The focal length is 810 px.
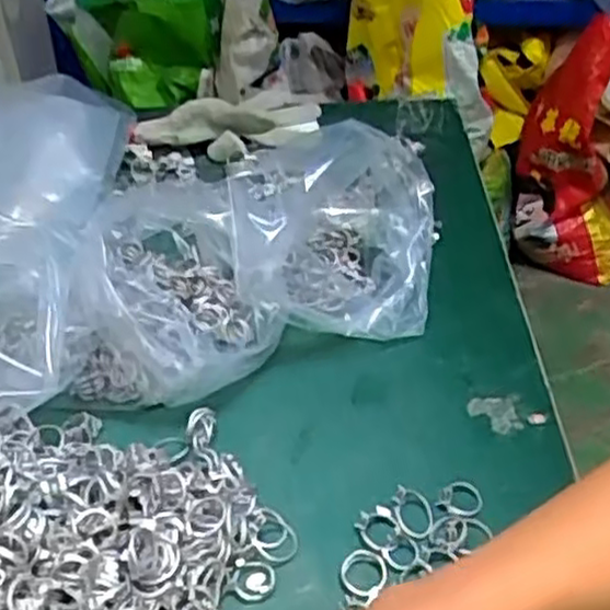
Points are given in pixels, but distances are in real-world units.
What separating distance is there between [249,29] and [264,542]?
137.0 centimetres

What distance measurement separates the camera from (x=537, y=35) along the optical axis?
6.009 ft

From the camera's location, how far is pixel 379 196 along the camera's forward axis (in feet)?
2.116

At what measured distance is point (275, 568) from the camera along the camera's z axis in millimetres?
405

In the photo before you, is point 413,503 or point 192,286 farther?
point 192,286

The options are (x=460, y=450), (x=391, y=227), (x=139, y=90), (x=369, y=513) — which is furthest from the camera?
(x=139, y=90)

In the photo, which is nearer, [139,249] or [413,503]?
[413,503]

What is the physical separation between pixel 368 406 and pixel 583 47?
1.329m

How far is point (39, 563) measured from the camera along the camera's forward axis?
36.4cm

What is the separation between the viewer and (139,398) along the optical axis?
1.641 feet

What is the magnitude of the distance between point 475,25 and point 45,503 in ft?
5.074

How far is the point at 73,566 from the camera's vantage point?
0.358 m

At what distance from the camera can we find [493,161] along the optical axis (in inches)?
70.59

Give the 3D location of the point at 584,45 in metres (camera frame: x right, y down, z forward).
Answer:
(0.558, -0.520, 1.570)

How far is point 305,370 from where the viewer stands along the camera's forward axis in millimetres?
517

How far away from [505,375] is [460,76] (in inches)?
47.51

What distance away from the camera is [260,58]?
1643 millimetres

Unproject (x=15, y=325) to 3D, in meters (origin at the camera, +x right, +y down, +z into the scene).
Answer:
(-0.193, 0.014, 0.552)

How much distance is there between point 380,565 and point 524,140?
149.1 centimetres

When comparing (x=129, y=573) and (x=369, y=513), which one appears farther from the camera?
(x=369, y=513)

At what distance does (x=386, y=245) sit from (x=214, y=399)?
0.180 m

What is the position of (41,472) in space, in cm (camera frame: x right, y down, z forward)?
(-13.0, 8.3, 41.0)

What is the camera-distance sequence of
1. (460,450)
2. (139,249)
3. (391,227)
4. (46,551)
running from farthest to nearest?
1. (391,227)
2. (139,249)
3. (460,450)
4. (46,551)
